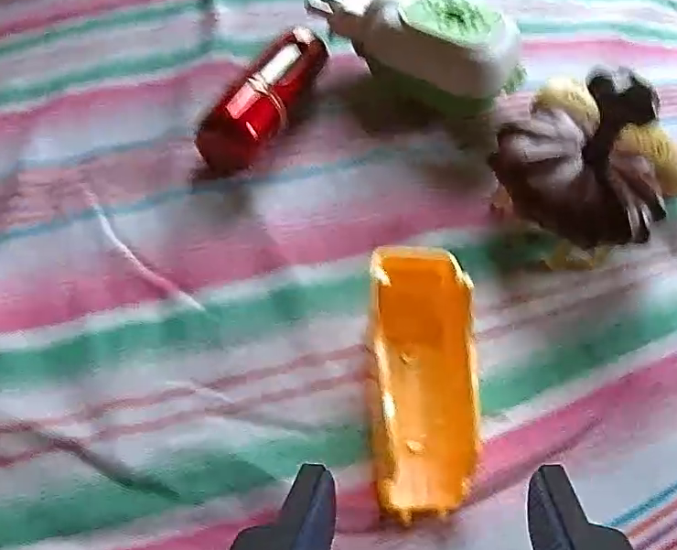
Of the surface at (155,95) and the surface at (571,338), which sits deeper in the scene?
the surface at (155,95)
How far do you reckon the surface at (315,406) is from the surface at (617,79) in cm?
~13.5 cm
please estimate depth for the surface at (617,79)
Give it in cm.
~15.3 cm
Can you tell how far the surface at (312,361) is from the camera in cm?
~16.0 cm
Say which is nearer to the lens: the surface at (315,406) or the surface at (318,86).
the surface at (315,406)
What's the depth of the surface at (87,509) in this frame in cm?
~12.9 cm
